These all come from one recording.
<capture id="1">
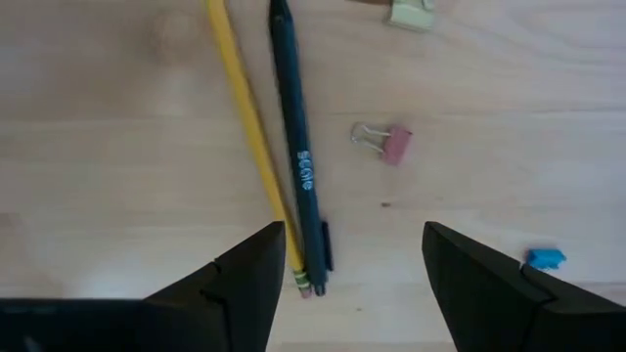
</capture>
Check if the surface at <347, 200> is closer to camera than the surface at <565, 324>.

no

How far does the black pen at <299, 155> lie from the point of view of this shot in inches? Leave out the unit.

5.7

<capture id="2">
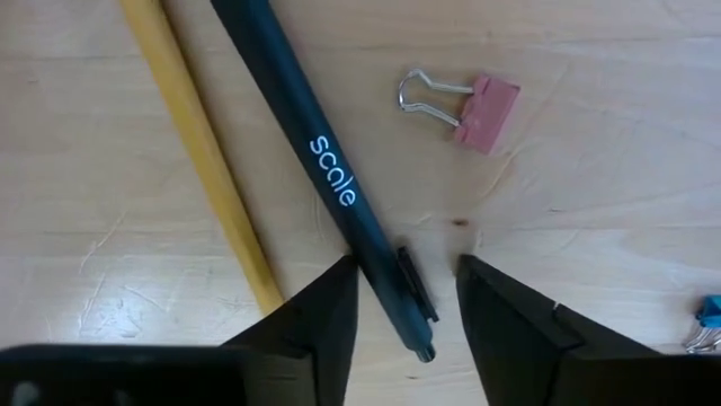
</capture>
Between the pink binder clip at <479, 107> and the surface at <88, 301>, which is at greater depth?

surface at <88, 301>

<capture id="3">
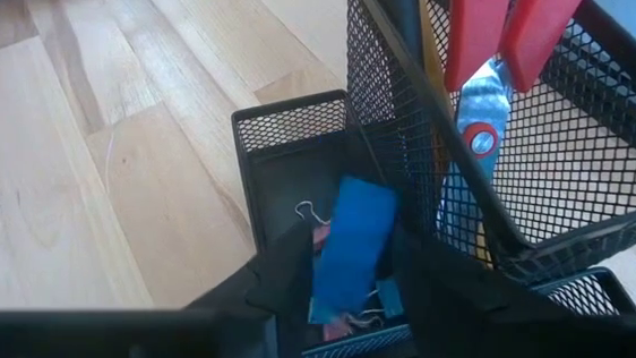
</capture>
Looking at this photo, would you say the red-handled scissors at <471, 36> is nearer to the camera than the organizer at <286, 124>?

yes

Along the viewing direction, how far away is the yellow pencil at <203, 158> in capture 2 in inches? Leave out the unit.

3.6

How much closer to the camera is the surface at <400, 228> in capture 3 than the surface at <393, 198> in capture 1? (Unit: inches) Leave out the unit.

2.4

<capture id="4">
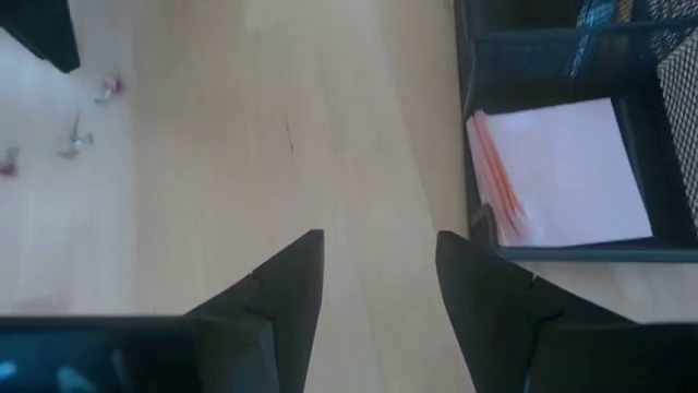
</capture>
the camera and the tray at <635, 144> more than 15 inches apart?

no

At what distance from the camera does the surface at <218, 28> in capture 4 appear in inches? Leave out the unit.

10.7

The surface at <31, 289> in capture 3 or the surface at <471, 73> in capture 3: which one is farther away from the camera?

surface at <31, 289> in capture 3

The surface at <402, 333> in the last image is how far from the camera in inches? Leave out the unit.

7.6

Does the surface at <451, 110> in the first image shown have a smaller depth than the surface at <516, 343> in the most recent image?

no

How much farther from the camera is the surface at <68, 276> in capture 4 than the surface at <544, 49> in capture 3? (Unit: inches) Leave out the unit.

5.3

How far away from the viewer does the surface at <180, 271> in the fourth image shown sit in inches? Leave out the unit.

8.8

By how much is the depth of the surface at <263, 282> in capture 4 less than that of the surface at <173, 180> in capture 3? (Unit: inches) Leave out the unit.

4.8

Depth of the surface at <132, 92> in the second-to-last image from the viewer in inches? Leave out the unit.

8.9

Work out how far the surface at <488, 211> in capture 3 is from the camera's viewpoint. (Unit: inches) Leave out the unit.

2.8

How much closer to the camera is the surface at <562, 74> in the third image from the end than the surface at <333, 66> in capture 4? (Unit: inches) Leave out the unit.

6.4

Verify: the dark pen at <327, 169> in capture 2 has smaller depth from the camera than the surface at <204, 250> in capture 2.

yes

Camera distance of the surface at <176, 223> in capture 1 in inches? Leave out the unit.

6.5

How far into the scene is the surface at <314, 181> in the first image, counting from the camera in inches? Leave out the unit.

6.1

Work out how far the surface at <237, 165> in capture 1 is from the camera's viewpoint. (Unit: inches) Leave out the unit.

6.0

